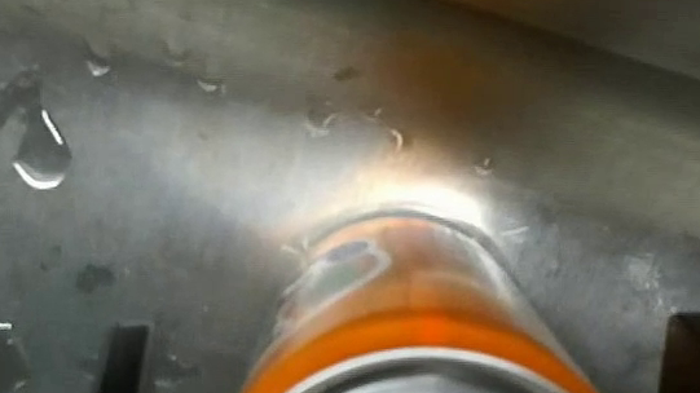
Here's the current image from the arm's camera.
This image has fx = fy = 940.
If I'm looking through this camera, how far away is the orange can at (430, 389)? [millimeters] 122mm
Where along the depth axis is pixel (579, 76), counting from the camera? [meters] 0.205m
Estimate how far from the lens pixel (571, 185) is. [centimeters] 21.1cm
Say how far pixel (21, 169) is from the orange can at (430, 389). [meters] 0.127m
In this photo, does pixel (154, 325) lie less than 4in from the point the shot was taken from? no
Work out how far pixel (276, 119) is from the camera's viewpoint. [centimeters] 21.0cm
